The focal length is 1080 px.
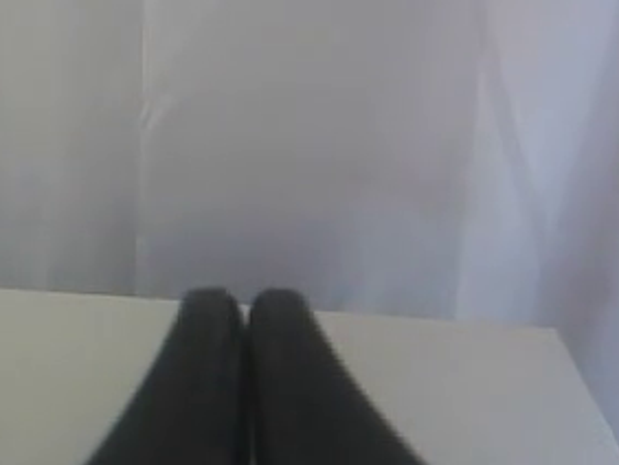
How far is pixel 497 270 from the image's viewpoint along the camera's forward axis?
0.862 metres

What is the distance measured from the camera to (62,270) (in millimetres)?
840

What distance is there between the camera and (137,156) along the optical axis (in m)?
0.795

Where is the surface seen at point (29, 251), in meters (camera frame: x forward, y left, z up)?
(0.830, 0.216, -0.015)

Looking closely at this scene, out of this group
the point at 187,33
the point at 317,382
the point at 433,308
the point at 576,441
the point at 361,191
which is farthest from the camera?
the point at 433,308

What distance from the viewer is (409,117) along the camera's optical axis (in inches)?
31.17

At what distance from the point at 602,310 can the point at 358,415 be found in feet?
2.666

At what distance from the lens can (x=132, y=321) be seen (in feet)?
2.405

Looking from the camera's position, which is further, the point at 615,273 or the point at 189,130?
the point at 615,273

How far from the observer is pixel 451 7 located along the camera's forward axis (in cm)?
75.0

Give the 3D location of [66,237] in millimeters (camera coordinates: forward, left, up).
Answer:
(826, 186, -5)

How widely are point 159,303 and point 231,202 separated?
10.6 cm

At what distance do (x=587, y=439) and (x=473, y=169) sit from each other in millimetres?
211

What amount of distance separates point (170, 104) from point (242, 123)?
5.5 centimetres

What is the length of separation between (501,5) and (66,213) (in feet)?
1.165

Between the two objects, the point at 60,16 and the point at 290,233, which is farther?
the point at 290,233

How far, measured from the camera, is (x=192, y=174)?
805mm

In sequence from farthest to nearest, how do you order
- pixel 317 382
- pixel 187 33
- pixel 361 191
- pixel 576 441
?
1. pixel 361 191
2. pixel 187 33
3. pixel 576 441
4. pixel 317 382

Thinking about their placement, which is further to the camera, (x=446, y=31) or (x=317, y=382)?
(x=446, y=31)

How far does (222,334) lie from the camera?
0.348 ft

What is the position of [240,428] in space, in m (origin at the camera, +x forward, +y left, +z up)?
(0.097, 0.006, -0.017)

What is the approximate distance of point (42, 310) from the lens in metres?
0.728

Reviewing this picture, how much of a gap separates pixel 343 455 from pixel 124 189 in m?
0.738
